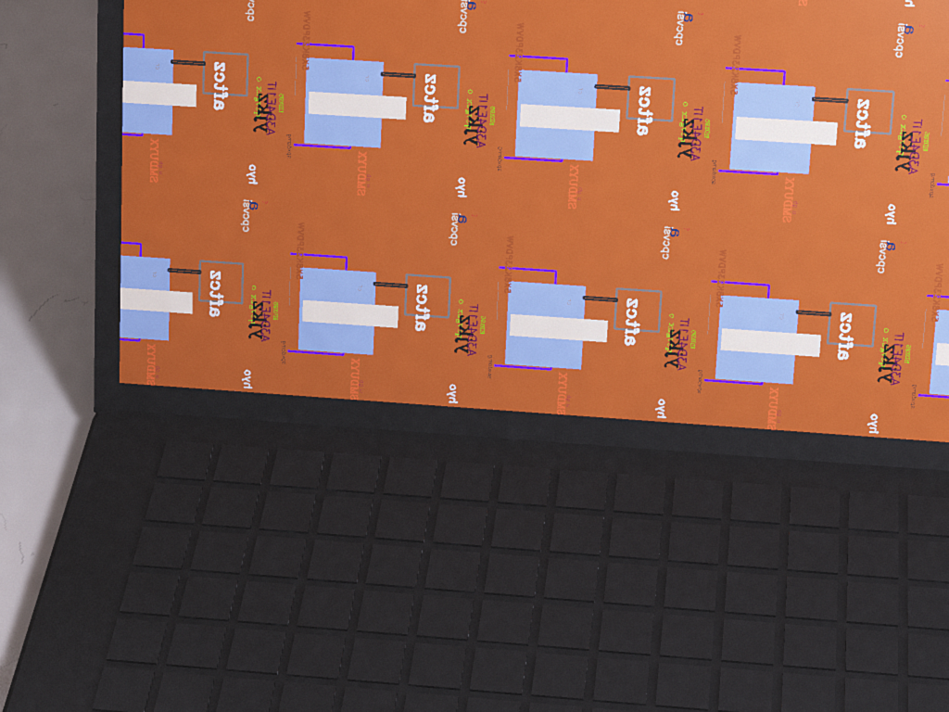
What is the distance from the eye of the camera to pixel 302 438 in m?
0.833

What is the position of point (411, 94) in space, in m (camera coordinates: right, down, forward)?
(-0.020, -0.086, 0.808)

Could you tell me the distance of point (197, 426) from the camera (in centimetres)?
83.8

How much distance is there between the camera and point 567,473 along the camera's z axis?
32.19 inches

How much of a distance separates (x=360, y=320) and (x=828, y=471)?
6.42 inches

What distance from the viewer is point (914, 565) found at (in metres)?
0.787

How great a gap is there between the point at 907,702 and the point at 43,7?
0.479 m

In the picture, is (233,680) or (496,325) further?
(496,325)

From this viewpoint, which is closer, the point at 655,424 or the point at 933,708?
the point at 933,708

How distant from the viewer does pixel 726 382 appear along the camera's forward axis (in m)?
0.817

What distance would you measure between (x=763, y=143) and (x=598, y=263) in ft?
0.219

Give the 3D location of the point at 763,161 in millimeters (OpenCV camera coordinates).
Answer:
(93, -63, 799)

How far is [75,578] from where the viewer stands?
79.3 cm

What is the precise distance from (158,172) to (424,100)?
0.306ft

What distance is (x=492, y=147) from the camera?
2.653 feet

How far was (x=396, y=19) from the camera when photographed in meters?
0.803
